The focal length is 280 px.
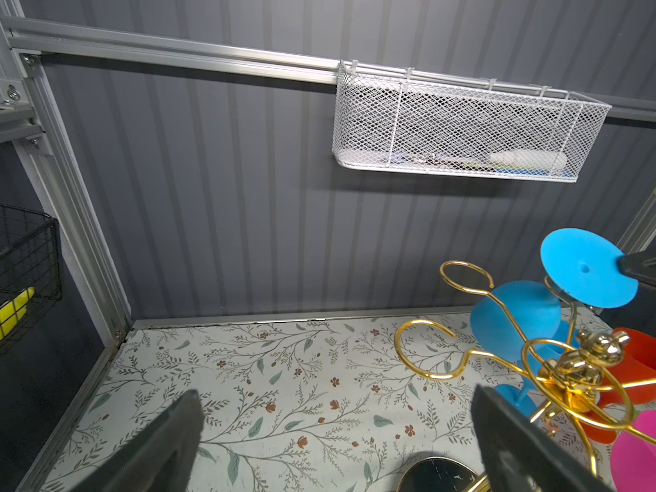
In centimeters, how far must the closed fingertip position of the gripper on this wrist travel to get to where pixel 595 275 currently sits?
27.7

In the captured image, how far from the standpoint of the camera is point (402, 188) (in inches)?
21.30

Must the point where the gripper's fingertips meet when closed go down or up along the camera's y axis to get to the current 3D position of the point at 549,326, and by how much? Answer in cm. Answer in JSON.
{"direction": "down", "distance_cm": 2.7}

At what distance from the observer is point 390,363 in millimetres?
540

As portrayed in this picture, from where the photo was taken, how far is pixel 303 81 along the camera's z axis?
0.43 m

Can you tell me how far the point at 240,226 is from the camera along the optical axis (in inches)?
21.30

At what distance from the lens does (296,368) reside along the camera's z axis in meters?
0.52

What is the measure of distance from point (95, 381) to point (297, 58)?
2.009 feet

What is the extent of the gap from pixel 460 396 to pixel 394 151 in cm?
42.2

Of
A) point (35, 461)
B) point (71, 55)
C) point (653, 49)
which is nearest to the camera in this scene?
point (71, 55)

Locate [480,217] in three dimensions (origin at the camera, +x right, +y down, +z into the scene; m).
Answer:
(0.336, -0.058, 0.595)

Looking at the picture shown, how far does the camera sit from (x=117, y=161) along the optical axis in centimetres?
46.1

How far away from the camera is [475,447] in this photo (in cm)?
42.3

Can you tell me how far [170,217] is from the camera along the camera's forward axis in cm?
51.7

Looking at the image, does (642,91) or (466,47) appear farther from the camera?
(642,91)

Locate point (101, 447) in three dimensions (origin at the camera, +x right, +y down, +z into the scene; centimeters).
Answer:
(-31.9, 26.6, 40.1)

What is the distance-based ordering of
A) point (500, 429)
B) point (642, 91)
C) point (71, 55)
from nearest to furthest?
point (500, 429)
point (71, 55)
point (642, 91)

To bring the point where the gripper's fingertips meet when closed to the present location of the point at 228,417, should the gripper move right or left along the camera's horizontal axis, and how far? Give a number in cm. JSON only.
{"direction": "left", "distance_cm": 16.0}

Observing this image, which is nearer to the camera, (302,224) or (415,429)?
(415,429)

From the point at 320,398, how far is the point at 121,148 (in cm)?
50.3

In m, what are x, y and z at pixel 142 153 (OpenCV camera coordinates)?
(-0.300, -0.140, 0.459)

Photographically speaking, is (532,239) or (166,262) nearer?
(166,262)

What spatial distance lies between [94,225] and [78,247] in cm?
4.1

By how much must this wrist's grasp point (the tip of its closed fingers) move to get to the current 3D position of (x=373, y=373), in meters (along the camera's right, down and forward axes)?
(0.085, 0.175, 0.426)

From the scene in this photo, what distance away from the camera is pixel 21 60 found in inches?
14.59

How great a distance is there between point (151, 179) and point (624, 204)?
100.9cm

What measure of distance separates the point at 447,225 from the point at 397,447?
0.41 meters
